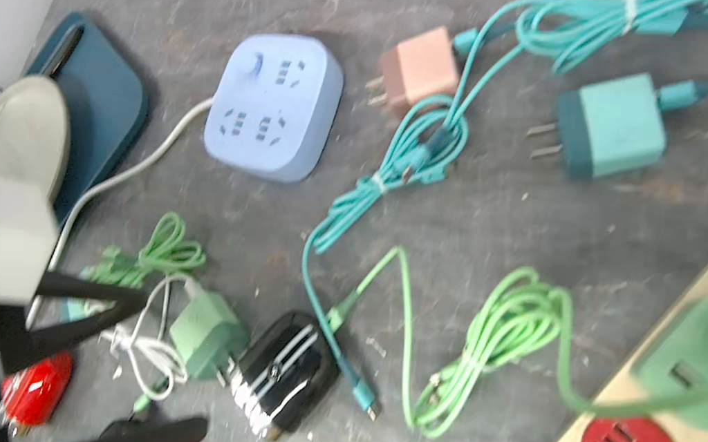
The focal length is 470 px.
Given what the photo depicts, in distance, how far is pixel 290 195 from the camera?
349 mm

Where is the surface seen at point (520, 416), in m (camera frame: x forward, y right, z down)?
(0.248, 0.088, 0.097)

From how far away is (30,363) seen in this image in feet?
0.774

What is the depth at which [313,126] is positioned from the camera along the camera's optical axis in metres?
0.326

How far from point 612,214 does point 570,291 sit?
45mm

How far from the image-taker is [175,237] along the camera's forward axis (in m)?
0.365

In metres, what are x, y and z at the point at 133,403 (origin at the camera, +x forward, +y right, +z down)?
(0.366, -0.177, 0.136)

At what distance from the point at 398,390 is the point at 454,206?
11.0 cm

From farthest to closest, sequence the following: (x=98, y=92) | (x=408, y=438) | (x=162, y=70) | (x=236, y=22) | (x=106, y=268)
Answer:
(x=98, y=92) → (x=162, y=70) → (x=236, y=22) → (x=106, y=268) → (x=408, y=438)

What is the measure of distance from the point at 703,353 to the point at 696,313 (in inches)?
0.49

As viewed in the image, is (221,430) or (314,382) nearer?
(314,382)

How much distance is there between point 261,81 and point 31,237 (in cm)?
23.0

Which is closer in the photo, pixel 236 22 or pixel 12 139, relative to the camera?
pixel 236 22

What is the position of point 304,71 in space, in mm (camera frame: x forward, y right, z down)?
(332, -36, -100)

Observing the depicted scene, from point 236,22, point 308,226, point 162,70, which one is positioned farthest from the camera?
point 162,70

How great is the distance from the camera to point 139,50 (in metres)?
0.478

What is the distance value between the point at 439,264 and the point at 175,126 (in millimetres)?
278

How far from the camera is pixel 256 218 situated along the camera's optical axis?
357 millimetres

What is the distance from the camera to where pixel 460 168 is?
296 mm

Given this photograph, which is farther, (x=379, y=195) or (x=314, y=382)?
(x=379, y=195)

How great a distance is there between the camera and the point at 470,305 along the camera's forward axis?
0.896ft

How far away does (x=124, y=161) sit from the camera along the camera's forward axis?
1.451ft

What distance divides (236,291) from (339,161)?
120mm
